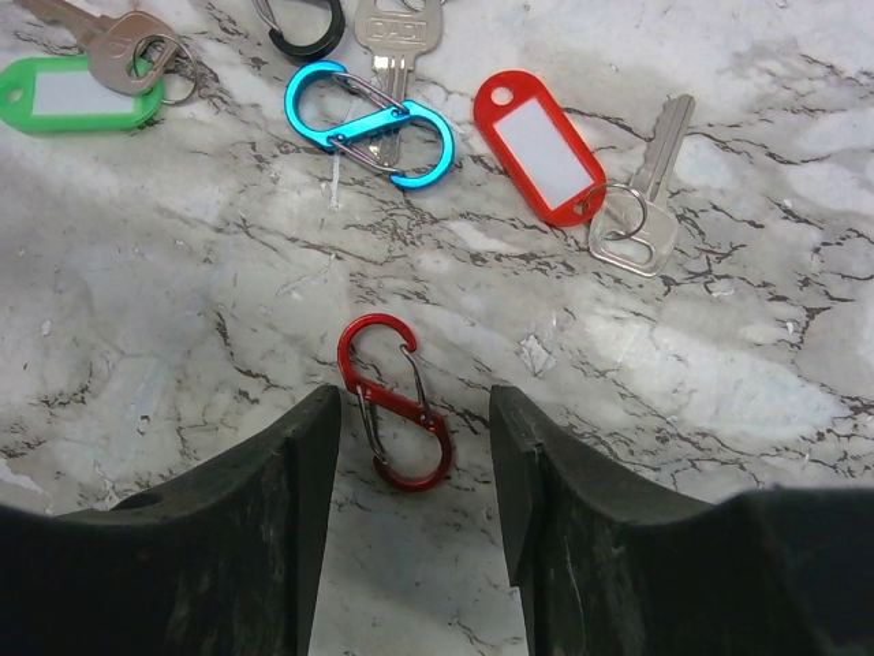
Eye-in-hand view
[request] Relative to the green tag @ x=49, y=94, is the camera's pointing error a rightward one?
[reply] Yes.
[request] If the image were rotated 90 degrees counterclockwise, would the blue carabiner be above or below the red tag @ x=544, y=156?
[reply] Below.
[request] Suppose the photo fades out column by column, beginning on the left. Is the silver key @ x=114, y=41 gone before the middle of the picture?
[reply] Yes.
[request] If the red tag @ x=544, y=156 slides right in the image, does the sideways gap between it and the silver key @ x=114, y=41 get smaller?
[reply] No.
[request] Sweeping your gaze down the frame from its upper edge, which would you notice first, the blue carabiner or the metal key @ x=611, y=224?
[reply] The blue carabiner.
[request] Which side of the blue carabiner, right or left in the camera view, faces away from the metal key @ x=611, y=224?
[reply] Left.
